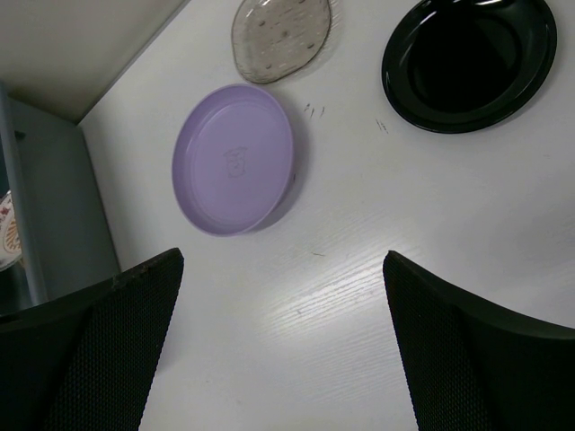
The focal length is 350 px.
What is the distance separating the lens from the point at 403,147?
0.368m

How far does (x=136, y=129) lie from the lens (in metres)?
0.587

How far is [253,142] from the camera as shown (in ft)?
1.513

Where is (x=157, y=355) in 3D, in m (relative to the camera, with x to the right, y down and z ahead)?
(-0.049, 0.050, 0.124)

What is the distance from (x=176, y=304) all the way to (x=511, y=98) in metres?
0.476

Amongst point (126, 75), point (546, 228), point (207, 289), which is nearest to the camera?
point (546, 228)

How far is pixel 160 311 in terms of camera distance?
0.125 metres

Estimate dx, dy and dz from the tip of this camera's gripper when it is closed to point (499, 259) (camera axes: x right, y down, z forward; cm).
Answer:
(19.1, 2.4, 16.8)

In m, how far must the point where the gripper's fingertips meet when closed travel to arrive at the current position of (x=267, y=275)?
0.295

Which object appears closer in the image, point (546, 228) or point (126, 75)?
point (546, 228)

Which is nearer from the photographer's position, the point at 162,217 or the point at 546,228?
the point at 546,228

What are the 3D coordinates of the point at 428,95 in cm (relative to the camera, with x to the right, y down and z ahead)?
(13.3, -11.8, 35.1)

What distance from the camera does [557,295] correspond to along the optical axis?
0.967ft

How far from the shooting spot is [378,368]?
362mm

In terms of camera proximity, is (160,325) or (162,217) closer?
(160,325)

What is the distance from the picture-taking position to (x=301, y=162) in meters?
0.427

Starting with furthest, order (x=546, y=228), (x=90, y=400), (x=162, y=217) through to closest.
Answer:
(x=162, y=217)
(x=546, y=228)
(x=90, y=400)

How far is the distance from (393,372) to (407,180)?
19.5 centimetres

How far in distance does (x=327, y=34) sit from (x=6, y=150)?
1.552ft

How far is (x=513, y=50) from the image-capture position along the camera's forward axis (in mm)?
317

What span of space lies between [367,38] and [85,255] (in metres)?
0.494

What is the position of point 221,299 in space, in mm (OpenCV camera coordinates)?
(-99, 115, 469)

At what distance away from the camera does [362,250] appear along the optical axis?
381 millimetres

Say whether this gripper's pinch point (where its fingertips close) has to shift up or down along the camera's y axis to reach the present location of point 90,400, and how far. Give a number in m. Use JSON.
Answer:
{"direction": "down", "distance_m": 0.026}

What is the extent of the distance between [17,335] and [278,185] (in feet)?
1.241

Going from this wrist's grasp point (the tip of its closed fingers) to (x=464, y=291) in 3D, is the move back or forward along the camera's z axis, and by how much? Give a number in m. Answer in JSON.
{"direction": "back", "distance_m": 0.050}

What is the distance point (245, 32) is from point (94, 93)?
35.7cm
